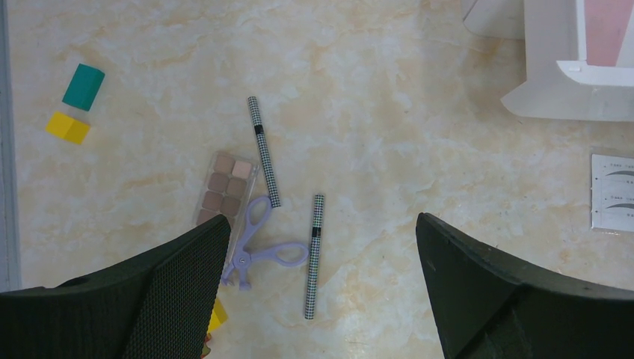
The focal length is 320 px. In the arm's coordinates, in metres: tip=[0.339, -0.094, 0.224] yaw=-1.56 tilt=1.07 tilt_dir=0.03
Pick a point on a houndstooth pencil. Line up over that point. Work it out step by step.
Houndstooth pencil: pixel (252, 100)
Spot straight below the gripper: (327, 235)
Error right in the image ~ -0.085 m
Error up in the image ~ 0.151 m
Image right, in the arm's axes = (cos(yaw), sin(yaw)) = (cos(-1.56), sin(-1.56)) = (0.011, -1.000)
Image up, in the arm's axes = (-sin(yaw), cos(yaw)) = (1.000, 0.011)
Move = error right * image right + error up * image up = -0.085 * (0.011, -1.000) + 0.151 * (1.000, 0.011) = (0.150, 0.087) m
Target = tip + move = (0.339, -0.094) + (0.150, 0.087) = (0.489, -0.007) m
Length of the move = sqrt(0.150**2 + 0.087**2) = 0.173 m
Already lined up (within 0.02 m)? 0.173 >= 0.02, so no
